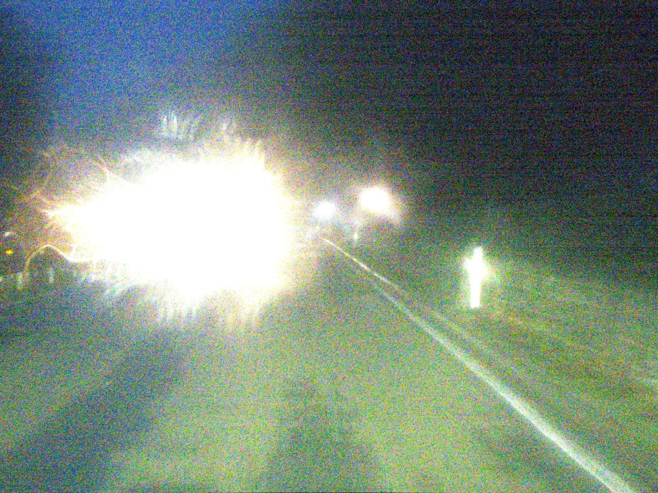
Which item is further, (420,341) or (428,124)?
(428,124)

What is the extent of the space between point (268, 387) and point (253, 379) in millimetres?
694

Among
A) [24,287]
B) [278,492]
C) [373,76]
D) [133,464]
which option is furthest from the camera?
[373,76]

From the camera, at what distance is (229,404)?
38.1ft

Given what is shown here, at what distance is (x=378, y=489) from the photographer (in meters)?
8.11

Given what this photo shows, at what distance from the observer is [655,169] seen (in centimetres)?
1681

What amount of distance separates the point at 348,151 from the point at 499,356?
45.6 metres

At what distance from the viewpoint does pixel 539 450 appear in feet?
31.1

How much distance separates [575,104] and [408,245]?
92.9ft

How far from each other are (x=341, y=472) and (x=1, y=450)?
240 centimetres

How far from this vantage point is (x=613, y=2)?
2361 centimetres

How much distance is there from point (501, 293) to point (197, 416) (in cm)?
1156

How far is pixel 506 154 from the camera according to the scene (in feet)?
146

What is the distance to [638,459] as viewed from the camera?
8.90 meters

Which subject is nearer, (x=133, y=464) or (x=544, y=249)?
(x=133, y=464)

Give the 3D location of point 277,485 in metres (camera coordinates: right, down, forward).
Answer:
(-0.29, 1.37, 8.09)

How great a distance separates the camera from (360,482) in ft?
27.0

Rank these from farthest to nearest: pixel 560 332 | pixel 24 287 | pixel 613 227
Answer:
pixel 24 287 > pixel 560 332 > pixel 613 227

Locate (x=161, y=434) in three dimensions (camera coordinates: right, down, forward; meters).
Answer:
(-1.19, 1.33, 10.04)

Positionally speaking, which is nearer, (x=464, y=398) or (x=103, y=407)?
(x=103, y=407)

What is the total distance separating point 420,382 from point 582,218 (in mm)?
3704

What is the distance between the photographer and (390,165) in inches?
2370

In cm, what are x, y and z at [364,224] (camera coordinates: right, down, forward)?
(152, -94, 6037)
